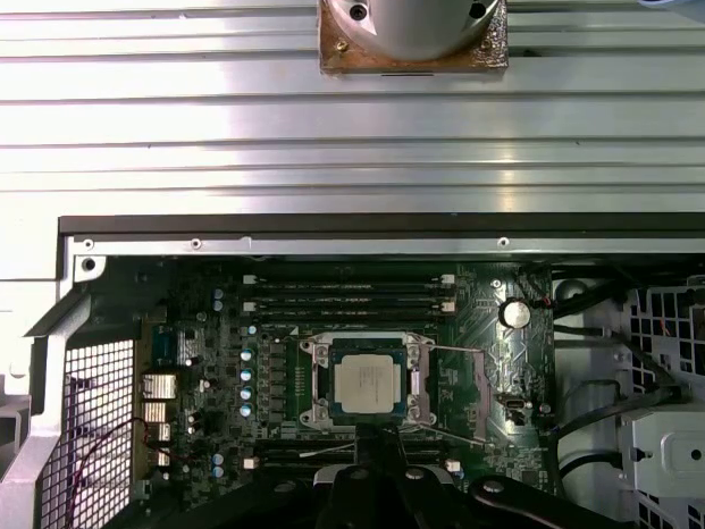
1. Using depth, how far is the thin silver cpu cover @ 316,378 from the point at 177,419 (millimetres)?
110 millimetres
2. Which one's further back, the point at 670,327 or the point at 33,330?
the point at 670,327
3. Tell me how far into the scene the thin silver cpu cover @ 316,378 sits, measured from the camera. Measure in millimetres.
337 millimetres
